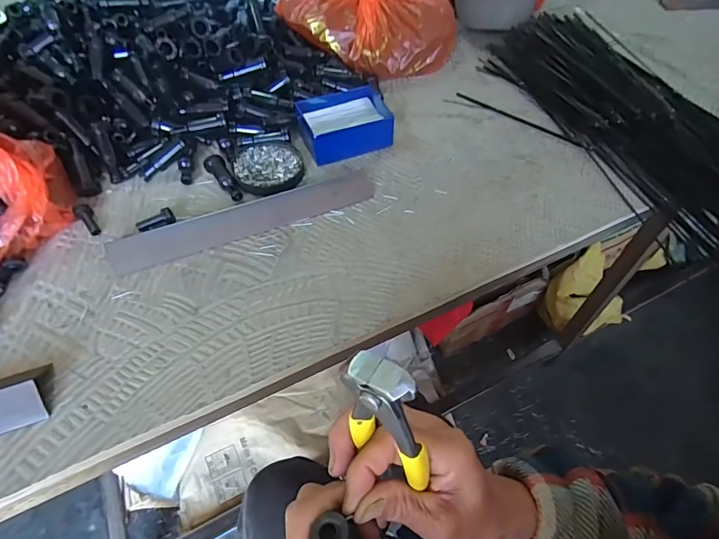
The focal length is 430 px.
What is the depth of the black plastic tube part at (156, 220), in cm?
46.9
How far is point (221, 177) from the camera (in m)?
0.499
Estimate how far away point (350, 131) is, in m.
0.544
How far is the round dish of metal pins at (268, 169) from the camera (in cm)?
53.9
